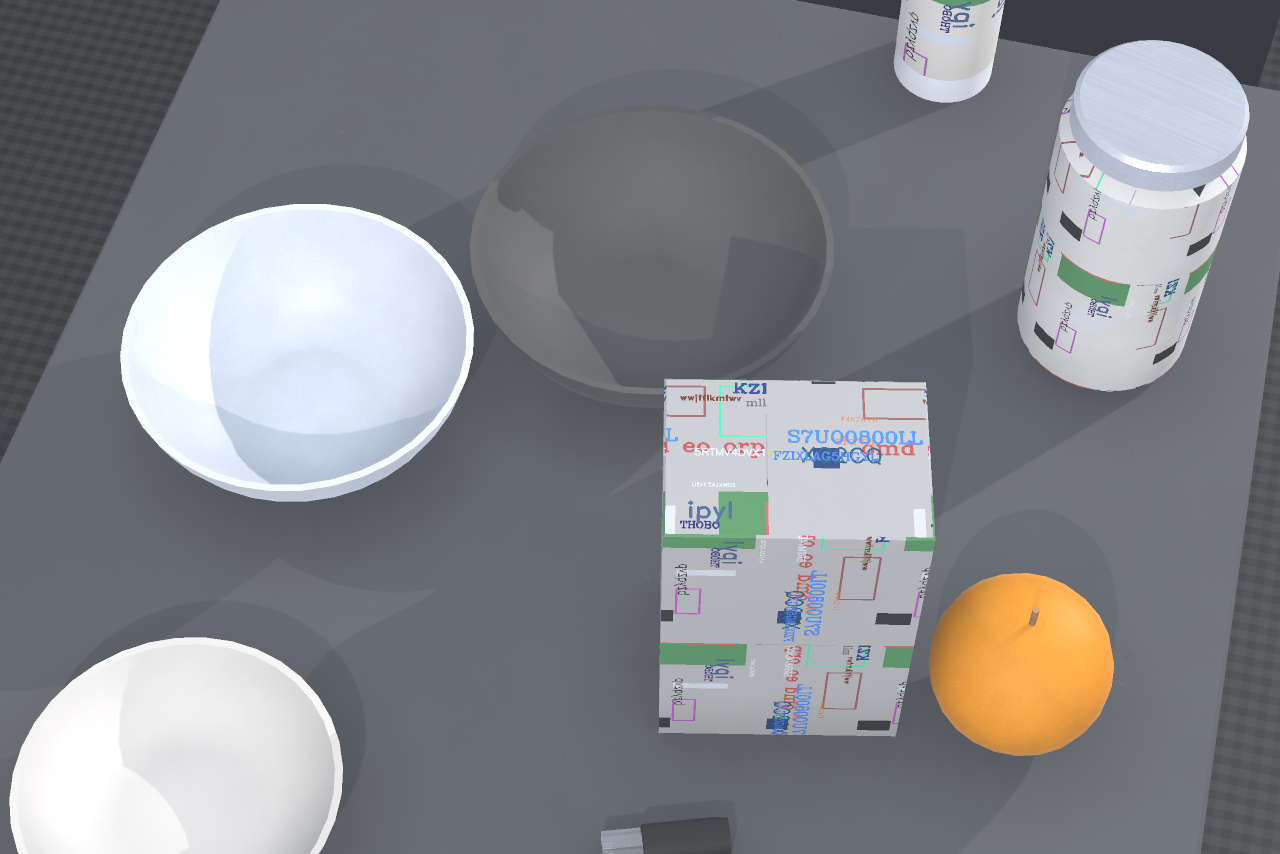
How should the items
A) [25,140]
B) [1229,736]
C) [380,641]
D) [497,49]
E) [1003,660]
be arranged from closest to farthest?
1. [1003,660]
2. [380,641]
3. [497,49]
4. [1229,736]
5. [25,140]

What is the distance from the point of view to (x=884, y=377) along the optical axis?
40.34 inches

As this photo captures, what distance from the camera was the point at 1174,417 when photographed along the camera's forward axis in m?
1.014

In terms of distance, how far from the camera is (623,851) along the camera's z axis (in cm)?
89.5

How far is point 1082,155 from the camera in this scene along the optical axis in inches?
36.25

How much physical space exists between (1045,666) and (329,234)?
354 mm

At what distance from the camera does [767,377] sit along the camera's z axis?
3.361 feet

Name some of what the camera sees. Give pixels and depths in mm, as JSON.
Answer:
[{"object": "bowl", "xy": [297, 351], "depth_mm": 1026}]

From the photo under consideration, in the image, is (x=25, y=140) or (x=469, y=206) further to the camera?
(x=25, y=140)

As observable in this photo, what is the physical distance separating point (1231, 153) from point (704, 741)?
29.9 centimetres

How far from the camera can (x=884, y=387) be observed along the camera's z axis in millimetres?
841

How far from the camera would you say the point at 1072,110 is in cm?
92.0

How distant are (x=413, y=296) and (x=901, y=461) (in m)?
0.274

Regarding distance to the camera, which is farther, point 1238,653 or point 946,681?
point 1238,653

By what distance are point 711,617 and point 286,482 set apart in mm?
219

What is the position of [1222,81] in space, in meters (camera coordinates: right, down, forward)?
(0.222, -0.132, 0.920)

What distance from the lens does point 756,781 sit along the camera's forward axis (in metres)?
0.921

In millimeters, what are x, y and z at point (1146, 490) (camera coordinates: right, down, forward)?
(209, 26, 994)
